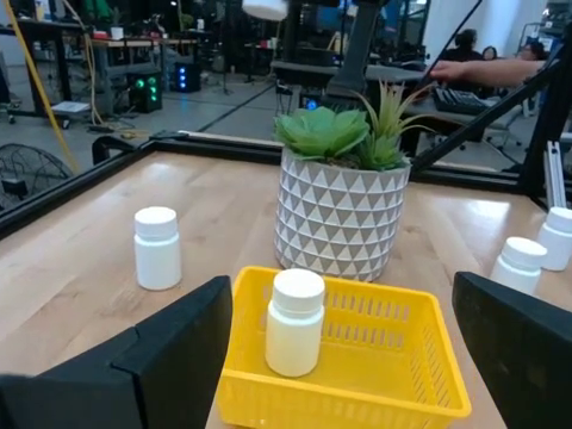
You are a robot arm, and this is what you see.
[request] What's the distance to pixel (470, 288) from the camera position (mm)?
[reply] ~94 millimeters
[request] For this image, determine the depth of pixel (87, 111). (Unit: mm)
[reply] ~3606 millimeters
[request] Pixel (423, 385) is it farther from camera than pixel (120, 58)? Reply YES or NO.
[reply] NO
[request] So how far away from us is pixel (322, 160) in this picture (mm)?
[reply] ~352 millimeters
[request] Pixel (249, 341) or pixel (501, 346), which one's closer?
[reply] pixel (501, 346)
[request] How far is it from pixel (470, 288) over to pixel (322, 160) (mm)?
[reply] ~268 millimeters
